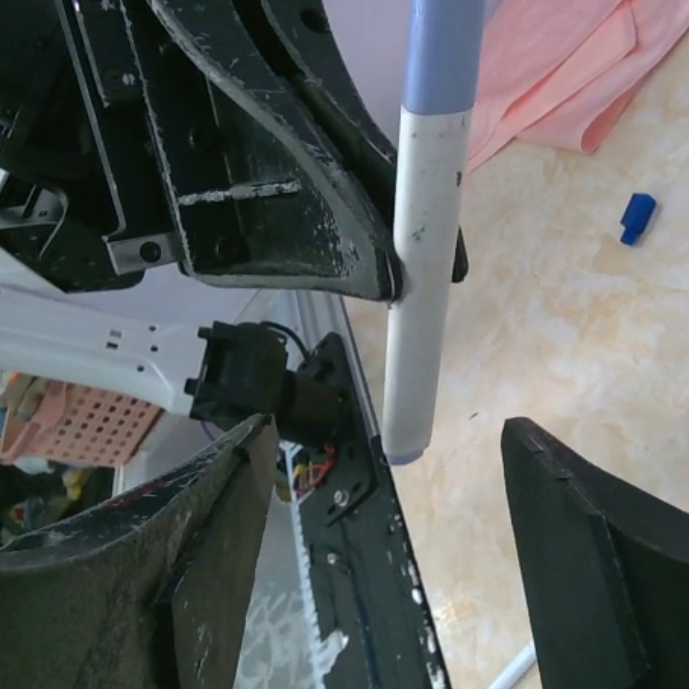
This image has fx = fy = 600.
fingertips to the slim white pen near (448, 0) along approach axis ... 1 centimeter.
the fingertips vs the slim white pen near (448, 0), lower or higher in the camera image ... Lower.
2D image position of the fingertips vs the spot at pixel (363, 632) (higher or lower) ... Higher.
